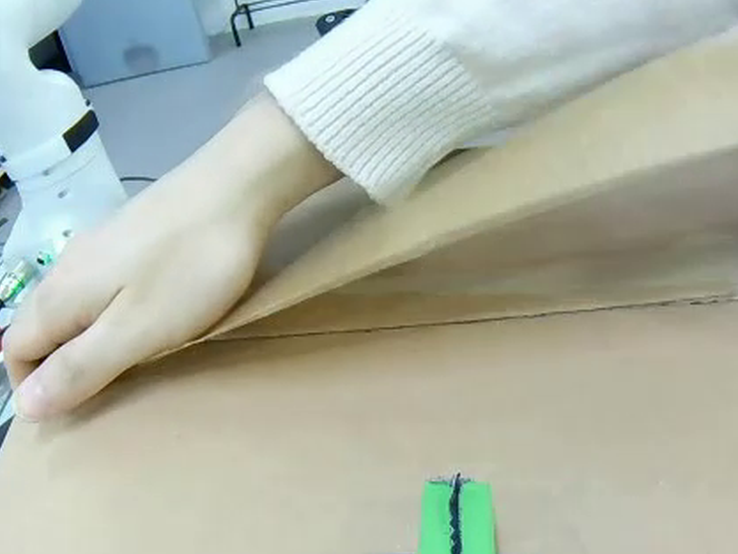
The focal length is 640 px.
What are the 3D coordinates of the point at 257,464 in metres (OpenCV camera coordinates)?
(-0.032, 0.053, 0.176)

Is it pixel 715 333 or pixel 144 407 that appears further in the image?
pixel 144 407

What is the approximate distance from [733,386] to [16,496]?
229 millimetres

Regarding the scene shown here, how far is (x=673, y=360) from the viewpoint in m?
0.174

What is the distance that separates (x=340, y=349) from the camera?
21.6 centimetres

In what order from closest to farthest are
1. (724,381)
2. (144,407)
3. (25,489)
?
(724,381) → (25,489) → (144,407)

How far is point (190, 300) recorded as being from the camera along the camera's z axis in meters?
0.210

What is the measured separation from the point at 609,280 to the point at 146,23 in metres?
3.937

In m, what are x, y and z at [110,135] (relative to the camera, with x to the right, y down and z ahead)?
(-1.322, -0.739, 3.068)

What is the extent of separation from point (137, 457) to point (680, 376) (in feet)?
0.545

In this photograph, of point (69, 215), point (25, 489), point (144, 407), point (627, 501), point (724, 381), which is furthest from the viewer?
point (69, 215)

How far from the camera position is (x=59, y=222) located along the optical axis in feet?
2.104

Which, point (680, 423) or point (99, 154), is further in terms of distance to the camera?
point (99, 154)

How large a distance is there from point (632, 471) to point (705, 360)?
0.156 feet

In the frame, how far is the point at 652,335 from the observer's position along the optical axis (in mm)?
183

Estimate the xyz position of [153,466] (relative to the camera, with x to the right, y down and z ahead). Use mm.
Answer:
(-67, 56, 183)

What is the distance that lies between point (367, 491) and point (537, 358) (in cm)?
6.5

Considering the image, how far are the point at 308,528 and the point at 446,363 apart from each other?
0.214 feet

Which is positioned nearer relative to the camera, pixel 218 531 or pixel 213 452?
pixel 218 531

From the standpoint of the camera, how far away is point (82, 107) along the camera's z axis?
0.630 meters

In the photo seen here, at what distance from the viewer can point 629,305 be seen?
0.659ft

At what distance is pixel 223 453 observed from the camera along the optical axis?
0.181 meters

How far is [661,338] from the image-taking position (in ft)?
0.596
